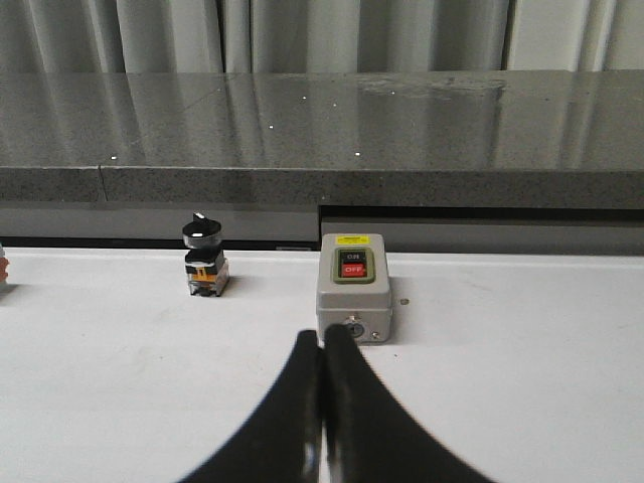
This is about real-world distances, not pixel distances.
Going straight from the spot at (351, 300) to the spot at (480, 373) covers 10.7 cm.
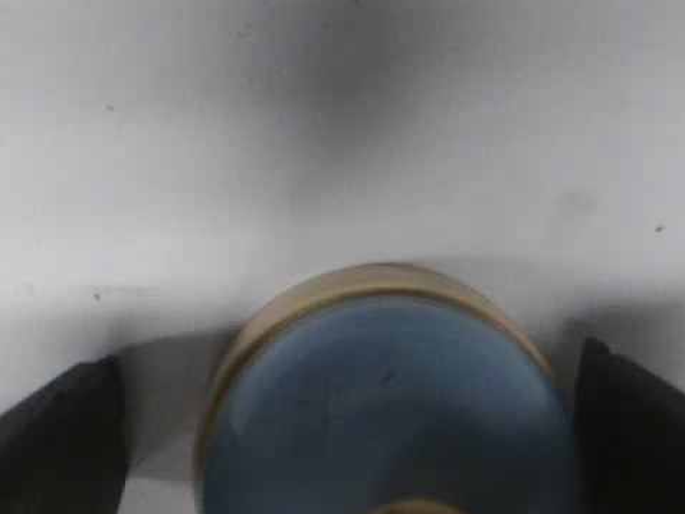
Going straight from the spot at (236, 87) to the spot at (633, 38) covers 7.0 cm.
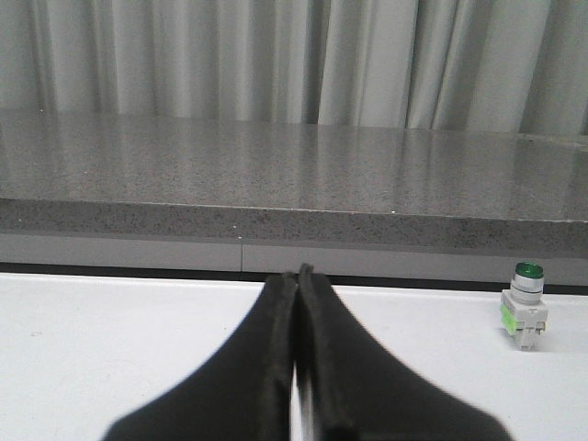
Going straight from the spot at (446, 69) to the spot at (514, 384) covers 82.5 cm.
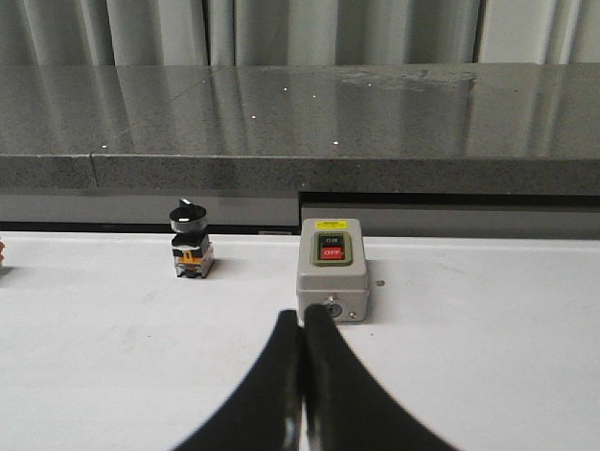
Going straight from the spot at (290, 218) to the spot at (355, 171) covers 9.9 cm.
